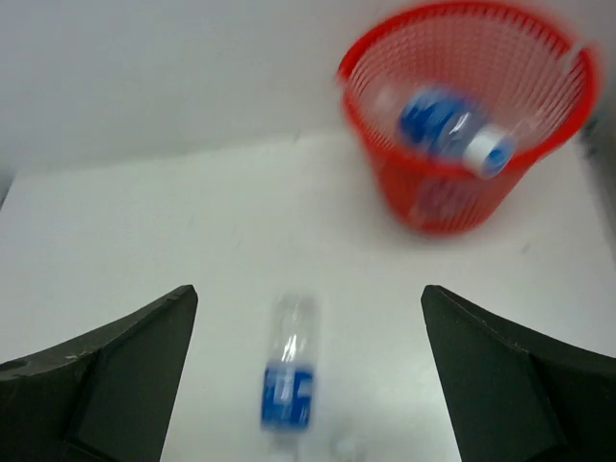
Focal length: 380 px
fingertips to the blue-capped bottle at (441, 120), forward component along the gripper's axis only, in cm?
About 22.8cm
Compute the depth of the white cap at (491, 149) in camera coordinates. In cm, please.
About 32.2cm
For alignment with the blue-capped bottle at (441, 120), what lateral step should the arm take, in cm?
Right by 12.3cm
